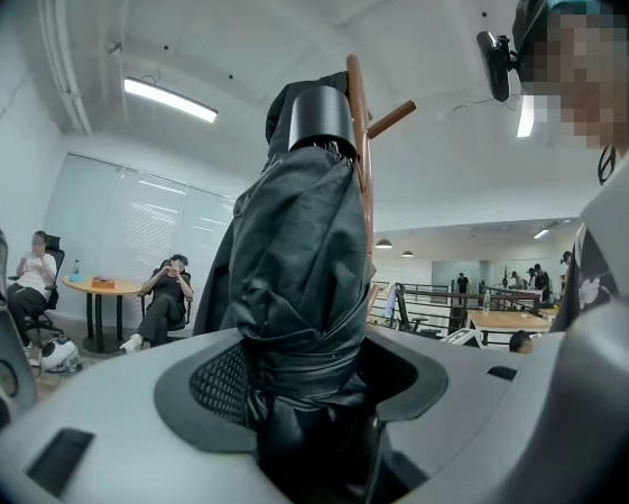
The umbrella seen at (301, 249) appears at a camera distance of 8.7 centimeters.
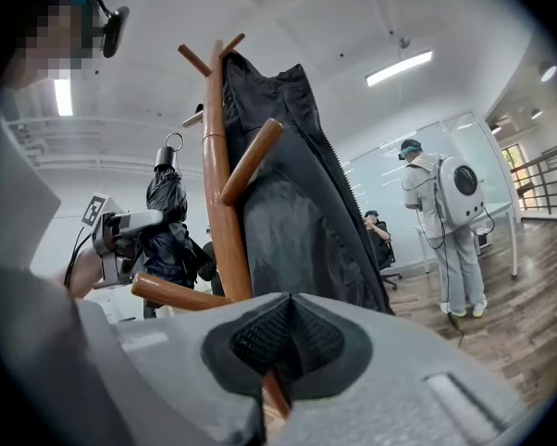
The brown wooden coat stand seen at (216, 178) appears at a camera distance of 15.2 centimeters.
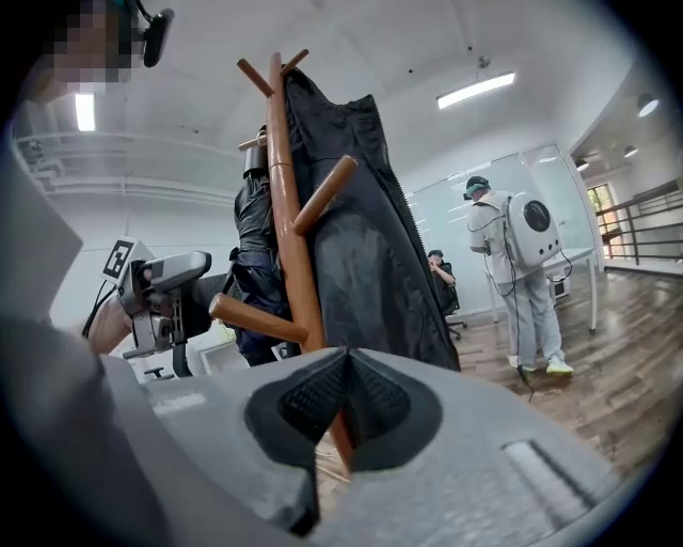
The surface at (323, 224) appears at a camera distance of 17.2 centimeters.
